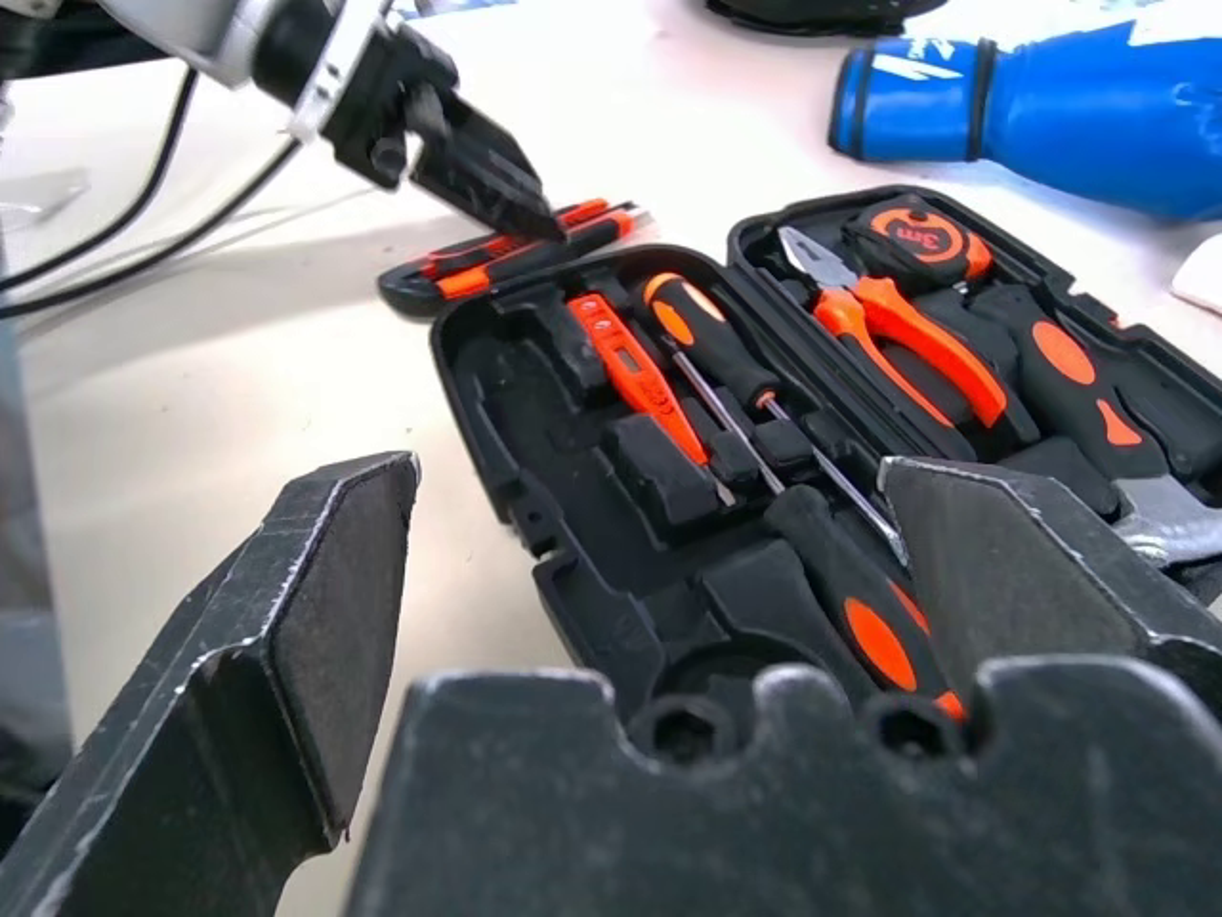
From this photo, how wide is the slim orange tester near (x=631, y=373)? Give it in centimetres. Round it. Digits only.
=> 2
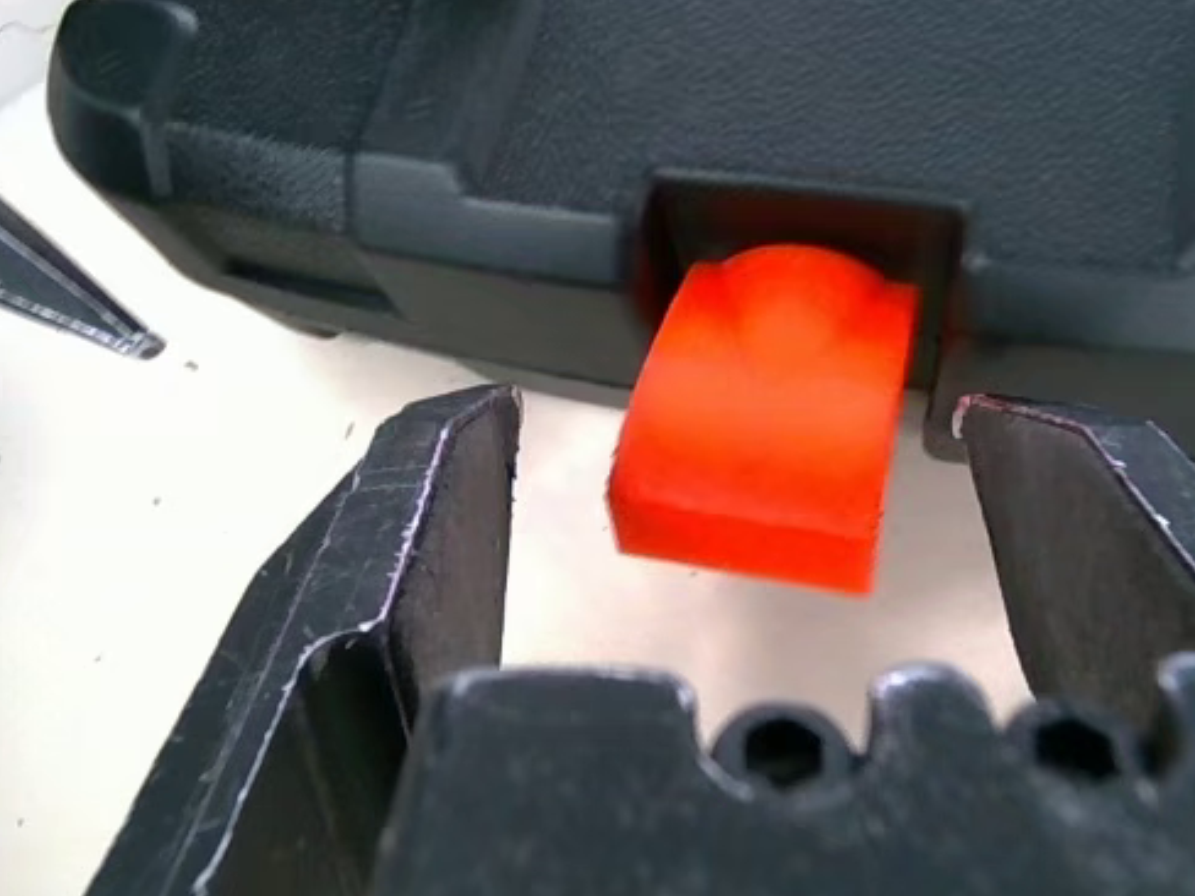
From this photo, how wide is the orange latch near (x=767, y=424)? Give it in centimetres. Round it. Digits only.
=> 3
